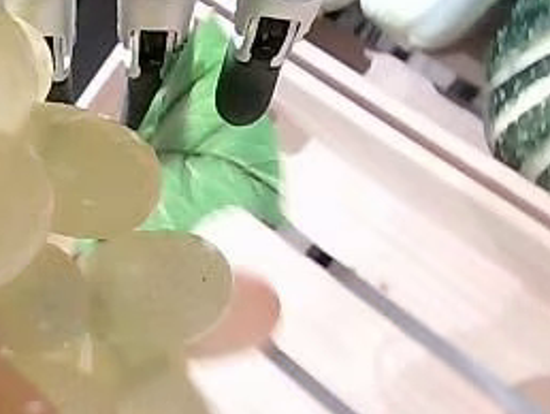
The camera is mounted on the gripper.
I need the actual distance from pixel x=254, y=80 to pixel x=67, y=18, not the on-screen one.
0.048 m

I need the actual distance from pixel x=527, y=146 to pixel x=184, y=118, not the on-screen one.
0.266 m

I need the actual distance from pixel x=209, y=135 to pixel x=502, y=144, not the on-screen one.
0.269 m

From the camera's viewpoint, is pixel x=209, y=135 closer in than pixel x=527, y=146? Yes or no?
Yes

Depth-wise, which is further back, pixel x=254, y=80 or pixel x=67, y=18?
Pixel x=254, y=80

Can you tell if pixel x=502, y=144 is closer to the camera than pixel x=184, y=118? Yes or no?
No

